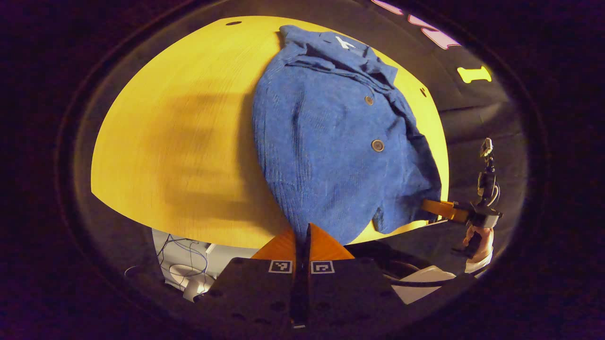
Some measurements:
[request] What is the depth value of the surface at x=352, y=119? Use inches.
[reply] 8.6 inches
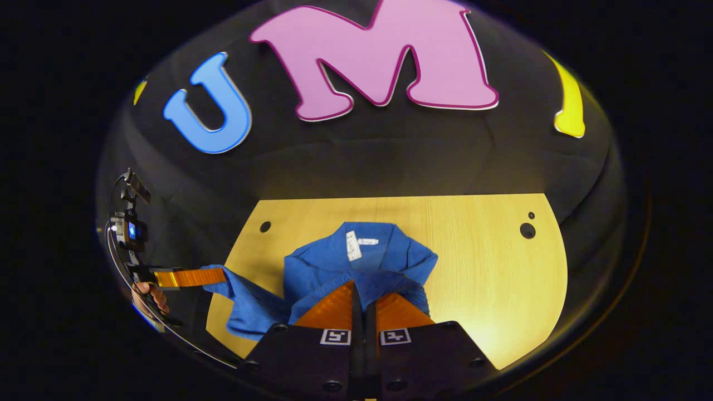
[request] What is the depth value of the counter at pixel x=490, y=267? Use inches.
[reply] 12.2 inches
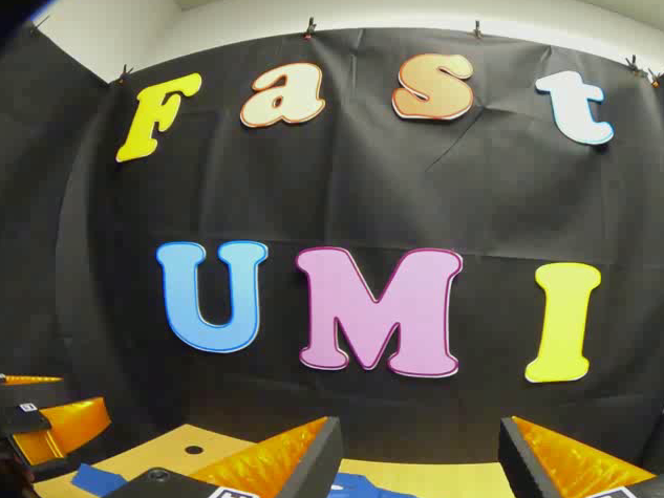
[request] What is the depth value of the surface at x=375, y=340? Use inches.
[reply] 27.6 inches
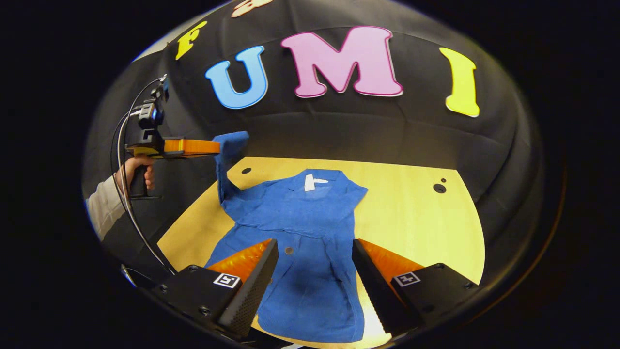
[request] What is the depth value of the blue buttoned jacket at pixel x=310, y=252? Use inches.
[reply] 13.1 inches
